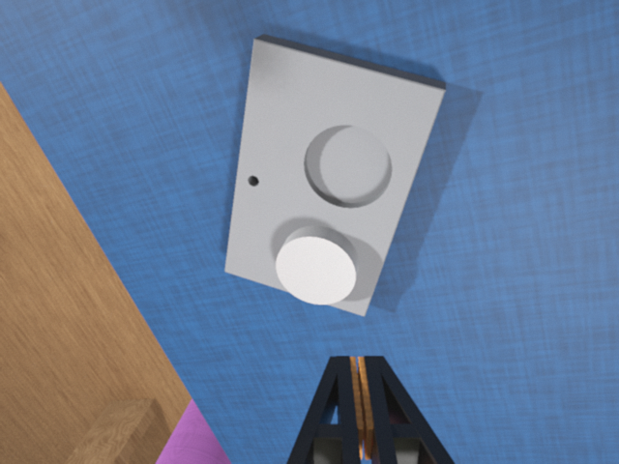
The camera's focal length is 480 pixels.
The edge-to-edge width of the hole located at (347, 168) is 37 mm.
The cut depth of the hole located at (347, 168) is 5 mm.
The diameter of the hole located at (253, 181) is 5 mm.
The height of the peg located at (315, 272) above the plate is 10 mm.
